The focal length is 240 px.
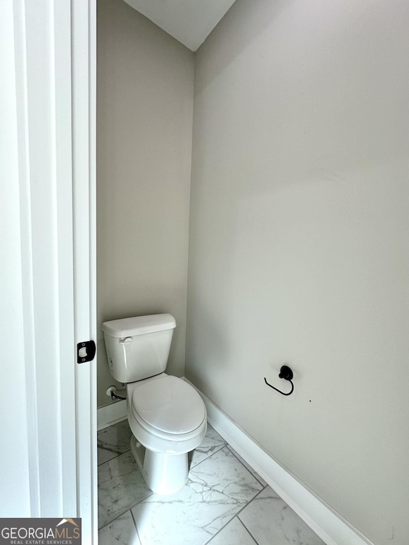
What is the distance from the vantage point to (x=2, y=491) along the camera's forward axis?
23.5 inches

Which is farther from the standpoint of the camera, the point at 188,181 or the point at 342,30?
the point at 188,181

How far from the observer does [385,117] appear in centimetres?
80

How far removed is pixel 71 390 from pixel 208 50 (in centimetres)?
197

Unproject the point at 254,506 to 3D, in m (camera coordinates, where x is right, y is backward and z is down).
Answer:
(0.24, -1.15, 1.13)

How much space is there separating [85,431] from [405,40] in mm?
1506

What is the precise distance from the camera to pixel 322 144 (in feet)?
3.18

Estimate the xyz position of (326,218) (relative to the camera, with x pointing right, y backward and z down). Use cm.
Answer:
(50, -98, -22)

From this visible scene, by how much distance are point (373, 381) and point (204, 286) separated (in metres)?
1.04

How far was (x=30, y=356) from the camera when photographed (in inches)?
22.0

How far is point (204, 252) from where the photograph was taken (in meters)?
1.64

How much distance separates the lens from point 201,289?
5.53ft

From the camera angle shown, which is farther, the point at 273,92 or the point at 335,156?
the point at 273,92

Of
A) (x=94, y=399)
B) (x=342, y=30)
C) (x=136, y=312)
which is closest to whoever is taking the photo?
(x=94, y=399)

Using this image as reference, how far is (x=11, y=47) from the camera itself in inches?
19.2

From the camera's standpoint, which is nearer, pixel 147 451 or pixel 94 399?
pixel 94 399

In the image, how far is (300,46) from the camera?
1019 millimetres

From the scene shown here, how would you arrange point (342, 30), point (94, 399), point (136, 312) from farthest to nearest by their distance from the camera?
point (136, 312) → point (342, 30) → point (94, 399)

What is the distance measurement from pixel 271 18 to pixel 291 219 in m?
0.96

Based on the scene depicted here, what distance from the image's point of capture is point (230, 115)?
1377 millimetres

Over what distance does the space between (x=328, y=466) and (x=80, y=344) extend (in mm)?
1143

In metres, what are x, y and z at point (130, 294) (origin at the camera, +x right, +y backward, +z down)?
(-0.49, -1.59, 0.14)

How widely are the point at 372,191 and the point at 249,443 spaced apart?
4.65 feet
